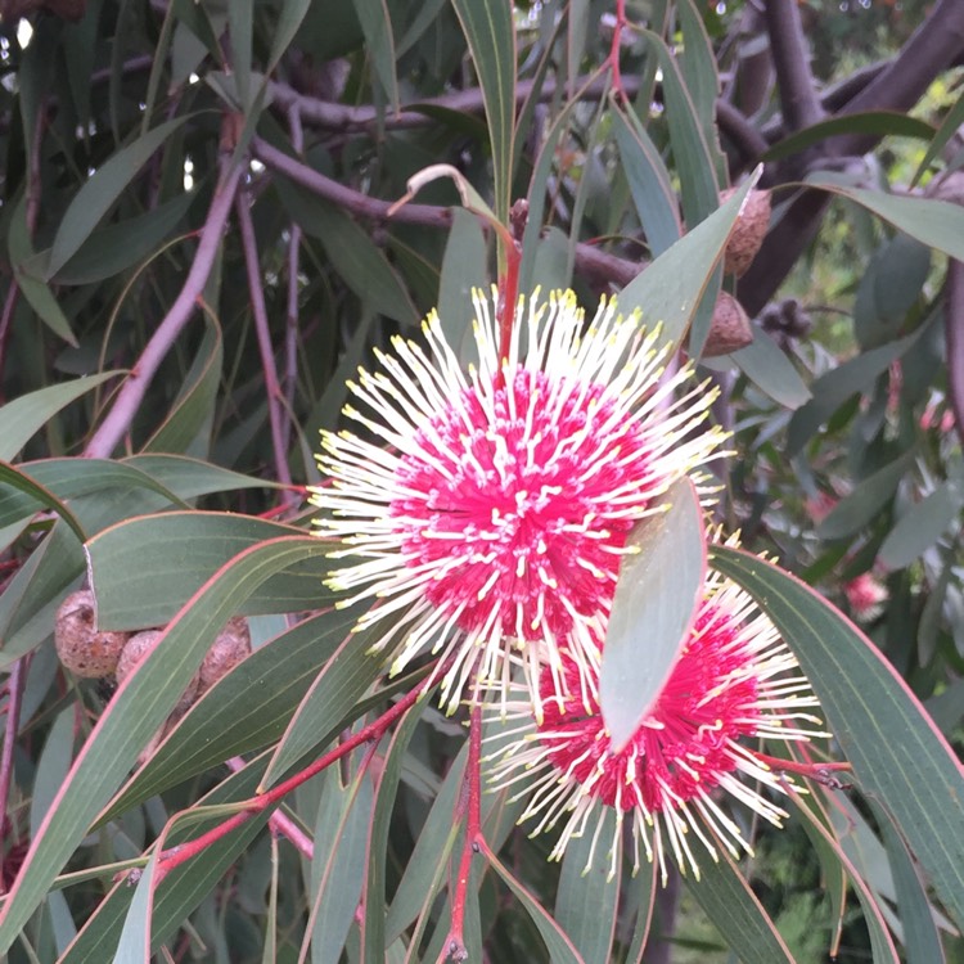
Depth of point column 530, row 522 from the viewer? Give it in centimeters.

24.1

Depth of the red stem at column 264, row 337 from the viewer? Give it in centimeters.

35.2

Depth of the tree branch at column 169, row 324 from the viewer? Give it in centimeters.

31.3

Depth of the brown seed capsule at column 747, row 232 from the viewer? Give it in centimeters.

31.9

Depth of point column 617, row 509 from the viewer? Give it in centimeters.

24.1

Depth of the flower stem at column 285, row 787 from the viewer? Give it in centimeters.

25.4

